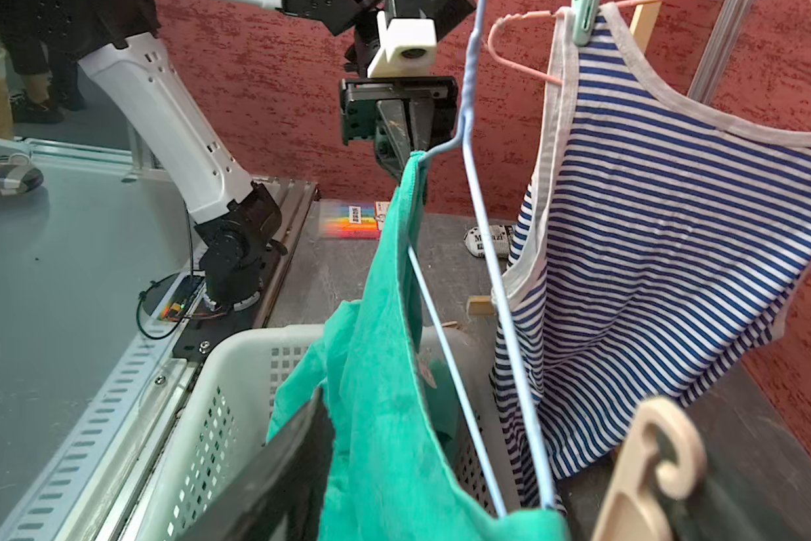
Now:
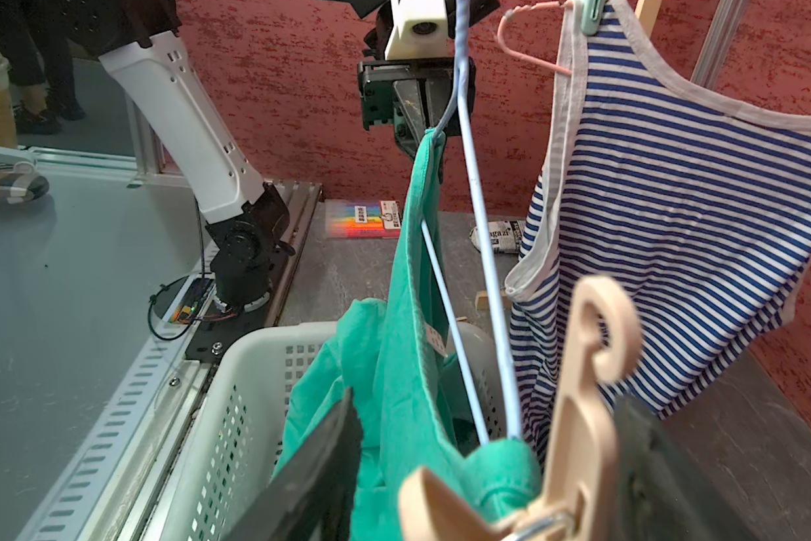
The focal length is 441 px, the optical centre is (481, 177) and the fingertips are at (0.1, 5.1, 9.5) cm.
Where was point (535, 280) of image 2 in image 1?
[522, 290]
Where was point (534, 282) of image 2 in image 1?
[520, 292]
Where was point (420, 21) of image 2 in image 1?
[409, 48]
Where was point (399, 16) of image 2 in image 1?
[387, 39]
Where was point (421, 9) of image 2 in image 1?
[410, 35]
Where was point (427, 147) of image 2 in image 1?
[413, 170]
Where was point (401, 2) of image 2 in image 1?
[390, 27]
